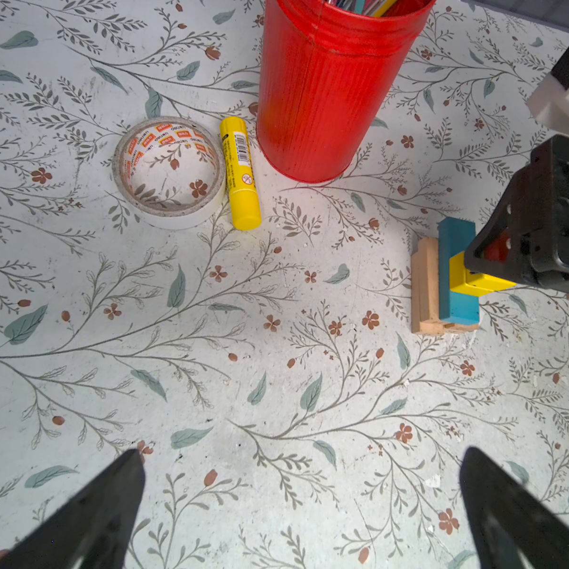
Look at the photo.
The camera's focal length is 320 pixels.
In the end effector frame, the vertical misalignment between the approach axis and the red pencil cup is five inches up.
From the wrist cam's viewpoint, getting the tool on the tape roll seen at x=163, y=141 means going up.
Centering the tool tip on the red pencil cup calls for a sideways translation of one inch right.
